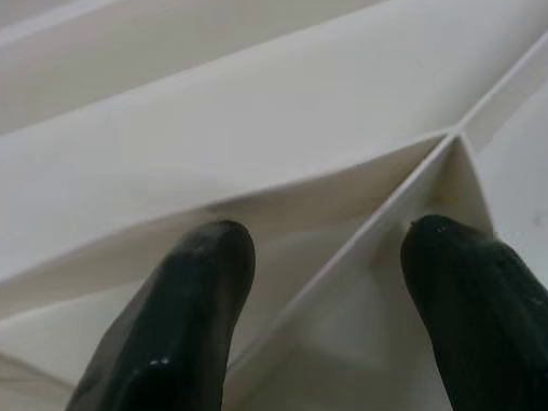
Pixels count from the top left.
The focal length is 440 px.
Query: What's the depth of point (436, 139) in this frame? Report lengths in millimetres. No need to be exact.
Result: Approx. 113 millimeters
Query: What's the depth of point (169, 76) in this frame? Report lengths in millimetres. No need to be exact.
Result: Approx. 164 millimeters
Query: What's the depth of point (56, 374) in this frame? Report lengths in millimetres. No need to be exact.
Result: Approx. 122 millimeters
